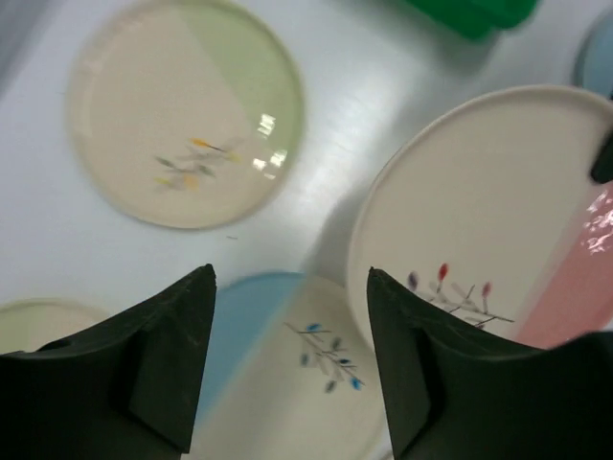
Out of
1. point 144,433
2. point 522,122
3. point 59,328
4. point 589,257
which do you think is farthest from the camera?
point 59,328

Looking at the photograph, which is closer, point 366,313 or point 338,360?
point 366,313

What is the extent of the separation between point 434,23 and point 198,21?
0.221m

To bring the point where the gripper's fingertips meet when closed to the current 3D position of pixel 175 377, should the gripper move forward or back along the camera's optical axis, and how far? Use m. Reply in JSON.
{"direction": "back", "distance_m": 0.047}

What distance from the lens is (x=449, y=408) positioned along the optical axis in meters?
0.065

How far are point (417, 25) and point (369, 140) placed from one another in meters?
0.119

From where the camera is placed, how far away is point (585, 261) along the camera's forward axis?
0.250 metres

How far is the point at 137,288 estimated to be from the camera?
338 mm

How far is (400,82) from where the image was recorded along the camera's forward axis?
352 millimetres

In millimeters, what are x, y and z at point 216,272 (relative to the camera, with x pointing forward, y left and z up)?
(343, 85, -38)

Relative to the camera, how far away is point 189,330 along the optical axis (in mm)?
114

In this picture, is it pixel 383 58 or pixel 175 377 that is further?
pixel 383 58

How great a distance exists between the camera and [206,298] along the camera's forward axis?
5.29 inches

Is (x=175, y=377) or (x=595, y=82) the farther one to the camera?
(x=595, y=82)

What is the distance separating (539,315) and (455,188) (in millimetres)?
119

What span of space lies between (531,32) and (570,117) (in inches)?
7.64

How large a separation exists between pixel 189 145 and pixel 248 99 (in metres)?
0.069

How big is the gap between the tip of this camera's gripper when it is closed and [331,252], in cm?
20.1

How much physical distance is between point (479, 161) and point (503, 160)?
0.016 m

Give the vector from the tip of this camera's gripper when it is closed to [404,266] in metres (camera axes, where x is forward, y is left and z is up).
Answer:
(0.086, -0.066, -0.004)

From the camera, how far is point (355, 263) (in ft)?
0.732

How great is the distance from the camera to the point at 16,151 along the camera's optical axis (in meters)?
0.333

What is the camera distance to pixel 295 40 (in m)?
0.347

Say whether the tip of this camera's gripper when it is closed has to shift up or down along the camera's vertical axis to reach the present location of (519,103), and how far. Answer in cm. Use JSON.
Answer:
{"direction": "up", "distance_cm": 9.2}

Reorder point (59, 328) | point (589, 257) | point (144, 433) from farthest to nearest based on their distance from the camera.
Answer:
point (59, 328) > point (589, 257) > point (144, 433)

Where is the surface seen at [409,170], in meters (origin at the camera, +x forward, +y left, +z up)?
(0.213, -0.057, 0.034)

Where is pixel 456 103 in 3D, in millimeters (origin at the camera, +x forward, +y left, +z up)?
(355, -139, 121)
